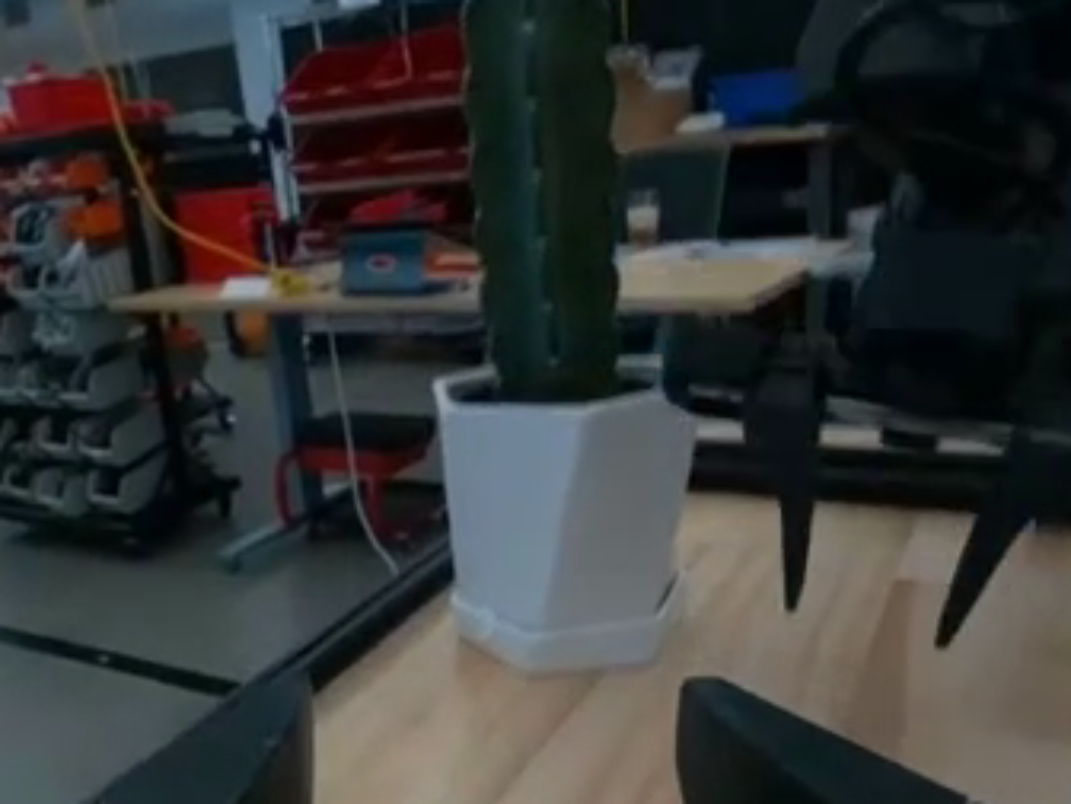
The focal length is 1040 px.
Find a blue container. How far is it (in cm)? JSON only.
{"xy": [757, 97], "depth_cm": 356.3}
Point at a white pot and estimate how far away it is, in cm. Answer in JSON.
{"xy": [565, 470], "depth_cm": 48.7}
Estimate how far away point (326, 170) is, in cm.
377.8
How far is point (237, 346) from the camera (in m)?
4.501
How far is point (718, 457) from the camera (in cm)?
78.8
